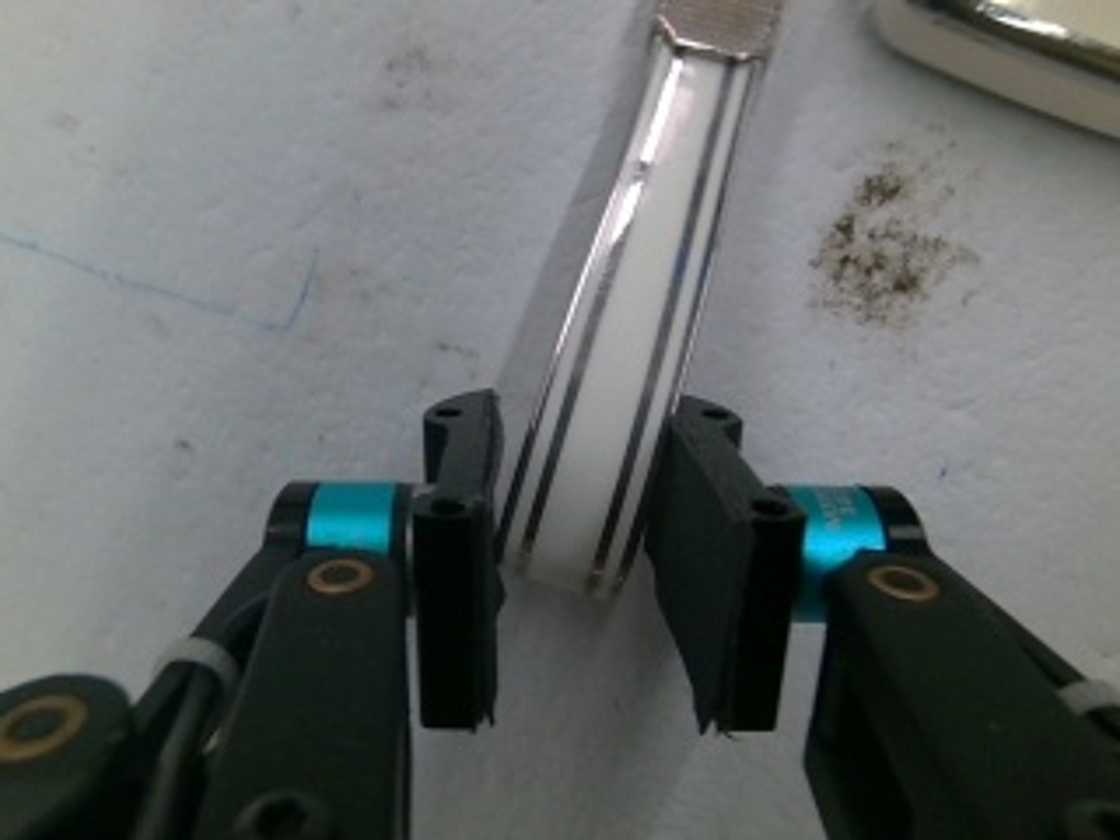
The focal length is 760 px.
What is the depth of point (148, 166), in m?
0.115
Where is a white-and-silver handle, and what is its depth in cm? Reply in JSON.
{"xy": [624, 397], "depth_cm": 9.8}
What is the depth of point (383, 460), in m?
0.116
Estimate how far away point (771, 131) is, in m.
0.111
